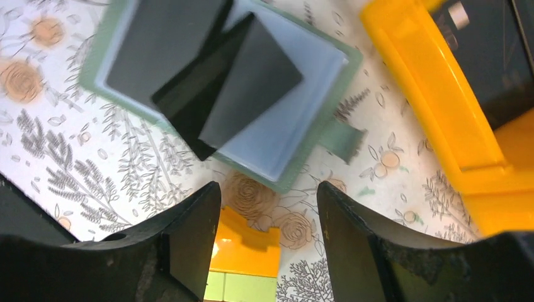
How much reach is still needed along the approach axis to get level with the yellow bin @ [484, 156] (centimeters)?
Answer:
Something like 0.7 centimetres.
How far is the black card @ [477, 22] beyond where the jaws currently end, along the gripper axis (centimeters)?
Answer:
8.5 centimetres or so.
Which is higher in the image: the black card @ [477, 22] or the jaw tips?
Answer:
In the image, the black card @ [477, 22] appears higher than the jaw tips.
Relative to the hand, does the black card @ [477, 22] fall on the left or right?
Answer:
From what I can see, right.
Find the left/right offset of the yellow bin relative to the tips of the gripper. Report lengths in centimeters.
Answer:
Approximately 11.3 centimetres right.
